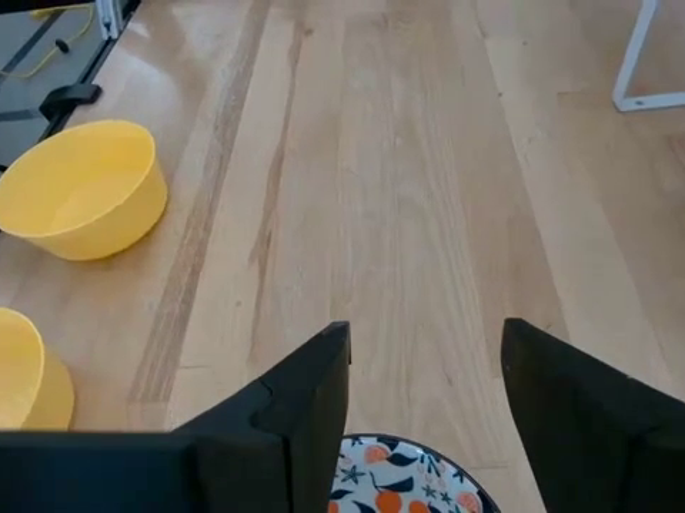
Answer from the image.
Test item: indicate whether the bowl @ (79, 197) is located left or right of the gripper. Left, judging by the image.
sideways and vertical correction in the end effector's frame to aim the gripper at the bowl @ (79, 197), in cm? Go 25.8 centimeters to the left and 3.0 centimeters down.
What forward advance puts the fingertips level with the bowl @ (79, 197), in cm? About 27.8 centimeters.
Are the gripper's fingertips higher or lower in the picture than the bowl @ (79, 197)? The gripper's fingertips are lower in the picture.
